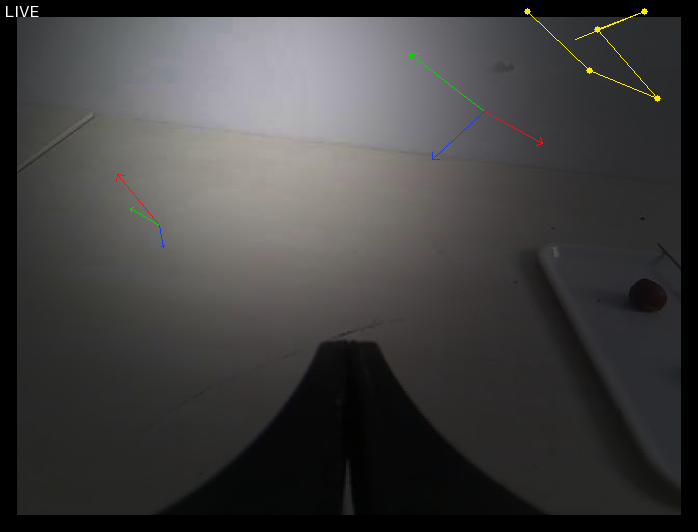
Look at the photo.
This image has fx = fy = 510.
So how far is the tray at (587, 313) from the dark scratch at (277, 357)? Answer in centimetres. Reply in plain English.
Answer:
The 3D distance between the tray at (587, 313) and the dark scratch at (277, 357) comes to 26 centimetres.
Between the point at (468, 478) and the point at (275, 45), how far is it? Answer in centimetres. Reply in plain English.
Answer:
Measured point to point, the point at (275, 45) and the point at (468, 478) are 63 centimetres apart.
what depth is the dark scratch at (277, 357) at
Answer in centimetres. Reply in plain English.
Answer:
From where the picture was taken, the dark scratch at (277, 357) is about 37 centimetres away.
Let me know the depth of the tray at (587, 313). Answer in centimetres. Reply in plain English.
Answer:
The distance from the camera to the tray at (587, 313) is 44 centimetres.
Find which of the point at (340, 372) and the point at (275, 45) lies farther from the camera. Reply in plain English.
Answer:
Of the point at (340, 372) and the point at (275, 45), the more distant from the viewpoint is the point at (275, 45).
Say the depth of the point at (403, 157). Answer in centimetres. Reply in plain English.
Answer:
The point at (403, 157) lies at roughly 68 centimetres from the camera.
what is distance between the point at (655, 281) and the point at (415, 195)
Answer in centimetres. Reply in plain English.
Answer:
The point at (655, 281) and the point at (415, 195) sit about 25 centimetres from each other.
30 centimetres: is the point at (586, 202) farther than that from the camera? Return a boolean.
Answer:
True
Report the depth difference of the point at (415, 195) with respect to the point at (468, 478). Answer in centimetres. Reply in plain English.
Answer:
The additional distance from the camera to the point at (415, 195), beyond the point at (468, 478), is 53 centimetres.
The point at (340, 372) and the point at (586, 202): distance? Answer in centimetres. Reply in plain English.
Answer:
The Euclidean distance from the point at (340, 372) to the point at (586, 202) measures 60 centimetres.
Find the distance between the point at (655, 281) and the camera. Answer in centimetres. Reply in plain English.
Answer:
From the lens, the point at (655, 281) is about 49 centimetres away.
